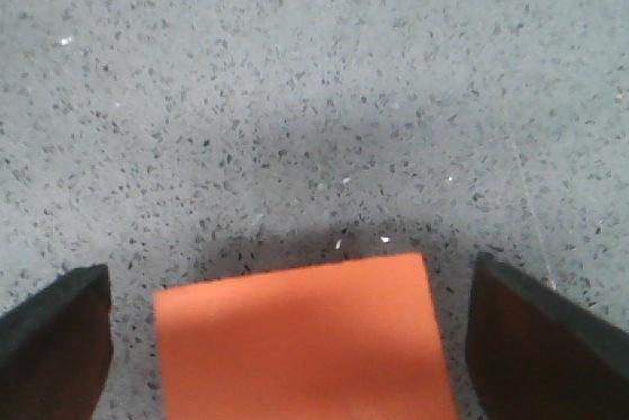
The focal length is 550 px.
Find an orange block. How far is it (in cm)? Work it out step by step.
Pixel: (312, 366)
Edges: (163, 388), (443, 359)
Apparent size = sqrt((443 - 163)^2 + (388 - 359)^2) = 281 px
Physical size ≈ 5.7 cm
Distance = focal length * physical size / apparent size = 550 * 5.7 / 281 = 11.2 cm
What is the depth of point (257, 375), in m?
0.112
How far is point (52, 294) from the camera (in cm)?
8.8
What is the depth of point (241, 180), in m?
0.188
